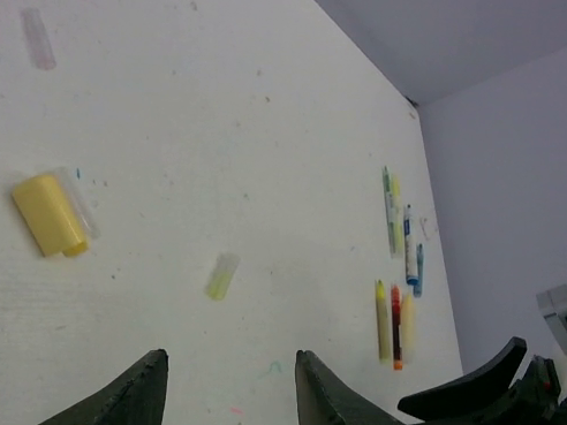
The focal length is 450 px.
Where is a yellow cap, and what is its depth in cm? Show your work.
Position in the image: (43, 204)
Endpoints: (30, 228), (72, 207)
Apparent size = √((72 - 30)² + (228 - 207)²) = 47 px
Physical size ≈ 2.4 cm
Depth = focal length × physical size / apparent size = 450 × 2.4 / 47 = 23.0 cm
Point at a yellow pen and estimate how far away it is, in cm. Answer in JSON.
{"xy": [382, 308], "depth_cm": 56.8}
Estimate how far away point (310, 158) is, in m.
0.498
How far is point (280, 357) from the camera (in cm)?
38.7
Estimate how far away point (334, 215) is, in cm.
51.9
